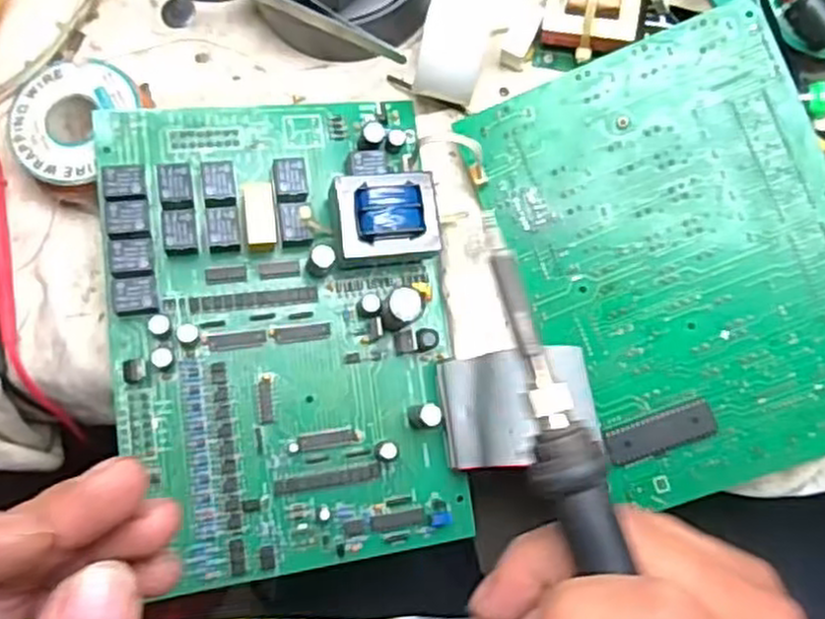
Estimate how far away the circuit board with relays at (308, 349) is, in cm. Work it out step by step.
Edges: (248, 107), (305, 571)
Real span ≈ 22.3 cm
Span in the image = √((305 − 248)² + (571 − 107)²) = 467 px
Focal length ≈ 770 px
Depth = focal length × real span / span in the image = 770 × 22.3 / 467 = 36.8 cm
